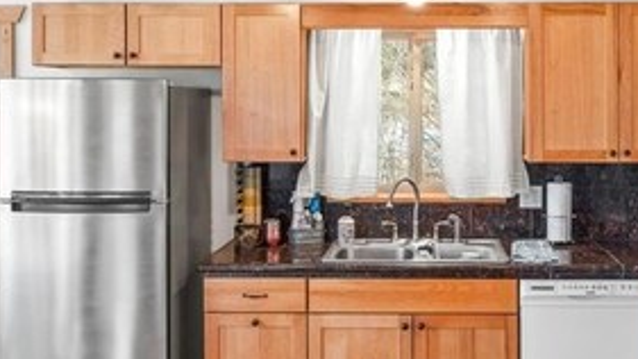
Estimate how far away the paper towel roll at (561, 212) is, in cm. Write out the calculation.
Edges: (558, 180), (558, 244)
Physical span ≈ 31.2 cm
Span in pixels = 244 - 180 = 64 px
Focal length ≈ 1000 px
Depth = focal length * physical span / span in pixels = 1000 * 31.2 / 64 = 487.5 cm
